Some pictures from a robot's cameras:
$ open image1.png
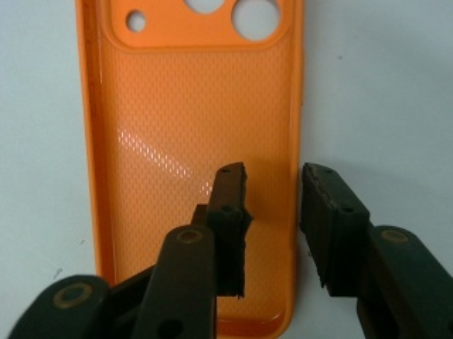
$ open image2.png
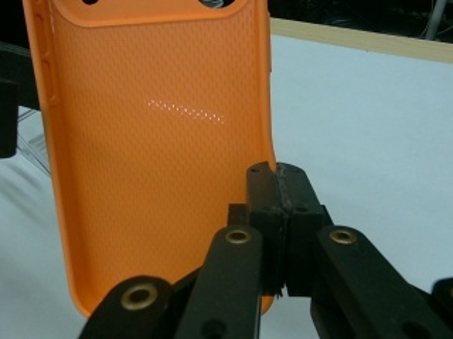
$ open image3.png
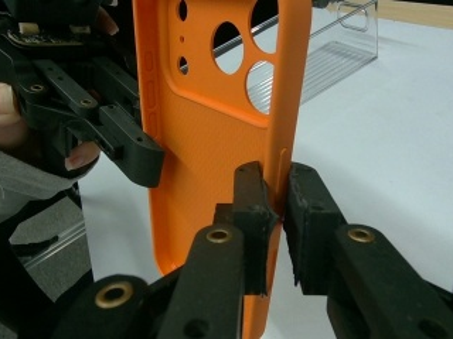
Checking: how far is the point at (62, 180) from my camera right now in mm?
257 millimeters
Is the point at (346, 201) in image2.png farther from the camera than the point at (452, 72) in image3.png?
no
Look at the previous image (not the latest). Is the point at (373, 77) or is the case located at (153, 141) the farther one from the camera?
the point at (373, 77)
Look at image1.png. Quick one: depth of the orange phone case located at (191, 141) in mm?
116 millimeters
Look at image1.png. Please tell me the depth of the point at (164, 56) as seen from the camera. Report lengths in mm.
113 millimeters
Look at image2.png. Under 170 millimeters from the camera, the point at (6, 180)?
no
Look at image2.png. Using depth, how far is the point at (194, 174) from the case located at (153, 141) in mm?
19 millimeters
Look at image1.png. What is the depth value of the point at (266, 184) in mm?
96 millimeters
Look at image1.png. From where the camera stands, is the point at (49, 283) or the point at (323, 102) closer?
the point at (323, 102)
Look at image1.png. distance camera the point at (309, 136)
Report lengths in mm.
107 millimeters
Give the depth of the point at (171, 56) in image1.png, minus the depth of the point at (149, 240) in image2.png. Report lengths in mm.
-20 millimeters
